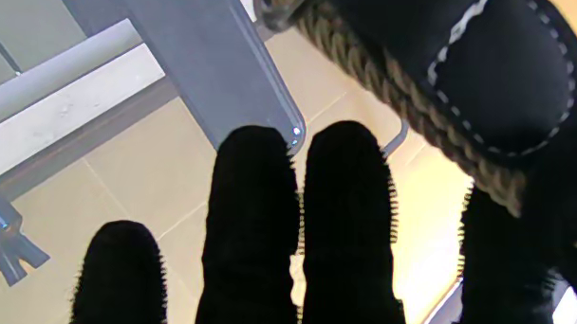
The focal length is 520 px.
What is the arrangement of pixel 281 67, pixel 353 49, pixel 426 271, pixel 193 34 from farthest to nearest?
pixel 426 271 → pixel 281 67 → pixel 193 34 → pixel 353 49

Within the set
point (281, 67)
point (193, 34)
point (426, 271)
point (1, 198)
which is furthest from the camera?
point (426, 271)

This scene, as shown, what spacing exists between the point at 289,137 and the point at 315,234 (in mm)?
349

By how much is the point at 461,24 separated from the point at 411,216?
0.476m

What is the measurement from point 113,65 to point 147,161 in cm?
6.9

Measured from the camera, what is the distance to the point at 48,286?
350 millimetres

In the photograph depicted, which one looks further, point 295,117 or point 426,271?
point 426,271

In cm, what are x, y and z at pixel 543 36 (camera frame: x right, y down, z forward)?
(4.7, -2.3, 9.5)

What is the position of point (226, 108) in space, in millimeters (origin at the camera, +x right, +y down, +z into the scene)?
(-48, -41, 423)

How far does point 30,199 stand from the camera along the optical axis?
348mm

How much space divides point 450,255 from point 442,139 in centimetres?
52.0

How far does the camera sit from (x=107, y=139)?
0.375 meters

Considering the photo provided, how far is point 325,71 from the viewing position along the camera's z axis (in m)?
0.484

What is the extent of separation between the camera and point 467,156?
3.72 inches

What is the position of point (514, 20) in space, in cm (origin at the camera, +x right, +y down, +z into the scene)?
(4.0, -2.5, 9.3)

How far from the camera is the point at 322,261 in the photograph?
0.348ft

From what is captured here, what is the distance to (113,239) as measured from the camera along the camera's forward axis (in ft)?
0.370

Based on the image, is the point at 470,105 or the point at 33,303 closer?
the point at 470,105

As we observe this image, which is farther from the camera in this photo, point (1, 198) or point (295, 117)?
point (295, 117)

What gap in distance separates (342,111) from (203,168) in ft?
0.497

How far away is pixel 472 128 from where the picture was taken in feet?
0.299

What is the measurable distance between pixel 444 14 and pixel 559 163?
1.25 inches

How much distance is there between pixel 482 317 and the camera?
0.112 metres
